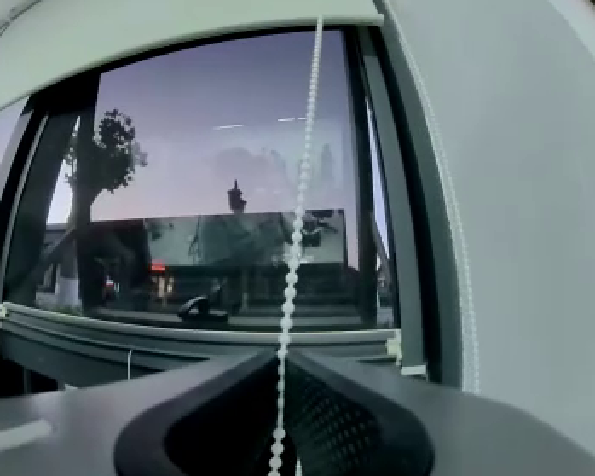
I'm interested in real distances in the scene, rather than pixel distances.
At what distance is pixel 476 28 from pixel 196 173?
0.527 m

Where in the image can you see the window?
(212,188)

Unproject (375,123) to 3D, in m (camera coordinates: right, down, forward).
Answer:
(0.128, -0.184, 0.387)

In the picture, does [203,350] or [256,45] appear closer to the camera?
[203,350]

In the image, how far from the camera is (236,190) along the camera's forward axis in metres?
0.505

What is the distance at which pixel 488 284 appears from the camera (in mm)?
241

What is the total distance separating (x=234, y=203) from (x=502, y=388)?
1.625 feet

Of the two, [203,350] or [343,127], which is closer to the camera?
[203,350]

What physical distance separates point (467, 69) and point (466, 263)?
0.226m

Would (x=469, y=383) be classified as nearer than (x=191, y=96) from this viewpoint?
Yes

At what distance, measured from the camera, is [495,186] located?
0.222m

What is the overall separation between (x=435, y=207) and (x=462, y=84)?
0.157 metres

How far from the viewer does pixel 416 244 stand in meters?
0.338

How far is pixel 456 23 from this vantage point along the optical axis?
22.3cm

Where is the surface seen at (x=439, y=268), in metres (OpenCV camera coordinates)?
(0.178, 0.039, 0.303)

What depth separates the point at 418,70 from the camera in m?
0.349

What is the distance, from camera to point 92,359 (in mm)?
338

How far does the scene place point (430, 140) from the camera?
1.123ft
